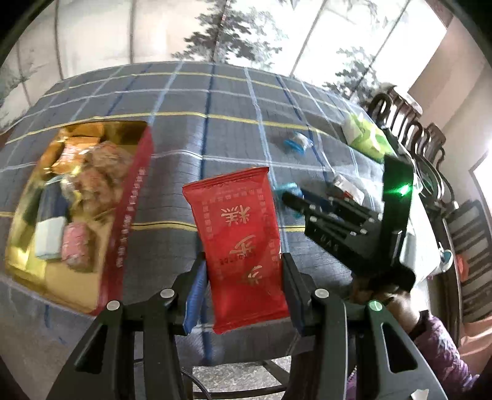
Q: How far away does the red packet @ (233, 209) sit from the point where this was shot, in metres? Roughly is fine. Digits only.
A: 0.11
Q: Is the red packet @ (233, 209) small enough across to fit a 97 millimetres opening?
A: Yes
